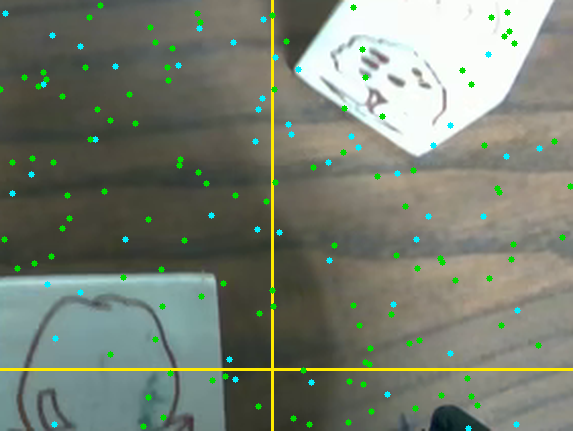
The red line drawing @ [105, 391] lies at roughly 8.2 cm from the camera.
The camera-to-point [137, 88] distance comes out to 12.6 cm.
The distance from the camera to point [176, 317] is 8.7 cm.
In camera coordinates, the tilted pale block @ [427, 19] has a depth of 11.1 cm.
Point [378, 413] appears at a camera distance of 12.6 cm.
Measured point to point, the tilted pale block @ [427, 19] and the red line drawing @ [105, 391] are 7.7 cm apart.
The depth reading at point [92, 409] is 8.1 cm.
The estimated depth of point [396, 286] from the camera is 13.3 cm.
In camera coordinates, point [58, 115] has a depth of 11.9 cm.
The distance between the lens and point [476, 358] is 13.5 cm.
